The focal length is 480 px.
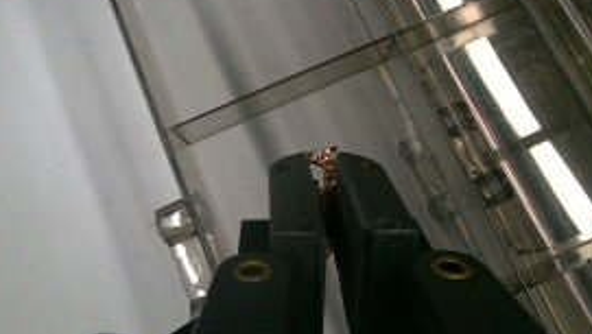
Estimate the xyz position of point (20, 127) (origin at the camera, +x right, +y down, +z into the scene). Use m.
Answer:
(-0.121, -0.017, 0.204)

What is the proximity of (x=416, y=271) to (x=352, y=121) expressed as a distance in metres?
0.15

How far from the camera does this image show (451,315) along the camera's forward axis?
0.203 ft

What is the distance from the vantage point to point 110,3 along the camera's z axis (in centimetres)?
21.8

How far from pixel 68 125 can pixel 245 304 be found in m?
0.17

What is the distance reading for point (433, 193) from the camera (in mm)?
206

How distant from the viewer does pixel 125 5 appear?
21.9 centimetres

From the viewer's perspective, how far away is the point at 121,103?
208 mm

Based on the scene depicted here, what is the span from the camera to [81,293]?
0.626ft

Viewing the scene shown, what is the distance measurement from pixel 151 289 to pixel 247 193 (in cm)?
5.5

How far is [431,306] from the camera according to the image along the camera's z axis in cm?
6.5

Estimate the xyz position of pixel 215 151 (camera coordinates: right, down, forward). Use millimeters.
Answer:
(-35, -7, 206)

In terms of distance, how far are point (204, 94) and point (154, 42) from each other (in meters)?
0.04

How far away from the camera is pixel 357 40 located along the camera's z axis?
22.0cm

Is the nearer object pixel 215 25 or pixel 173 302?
pixel 173 302

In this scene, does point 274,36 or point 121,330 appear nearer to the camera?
point 121,330

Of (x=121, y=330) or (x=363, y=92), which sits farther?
(x=363, y=92)

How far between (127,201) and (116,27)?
0.271 feet

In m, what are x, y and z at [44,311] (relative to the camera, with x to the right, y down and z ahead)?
(-0.102, 0.058, 0.188)

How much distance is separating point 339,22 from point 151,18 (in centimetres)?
8.8

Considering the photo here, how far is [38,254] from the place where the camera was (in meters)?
0.19
